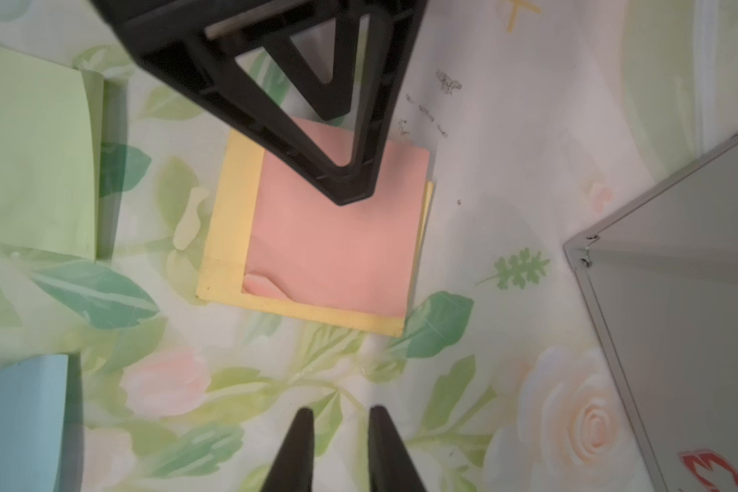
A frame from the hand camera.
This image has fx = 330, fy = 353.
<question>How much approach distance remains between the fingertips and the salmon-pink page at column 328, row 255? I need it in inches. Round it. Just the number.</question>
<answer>3</answer>
